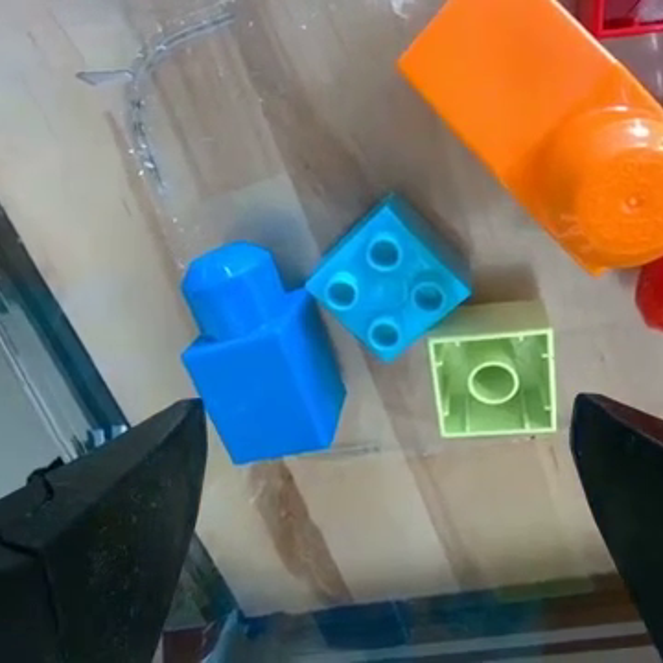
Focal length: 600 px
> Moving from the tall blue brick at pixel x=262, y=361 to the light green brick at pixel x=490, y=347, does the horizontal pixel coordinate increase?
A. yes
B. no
A. yes
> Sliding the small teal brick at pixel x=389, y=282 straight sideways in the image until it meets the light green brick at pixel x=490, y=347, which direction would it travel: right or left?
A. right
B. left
A. right
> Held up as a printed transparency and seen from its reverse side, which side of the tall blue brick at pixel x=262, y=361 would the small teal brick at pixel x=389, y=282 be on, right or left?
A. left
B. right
A. left
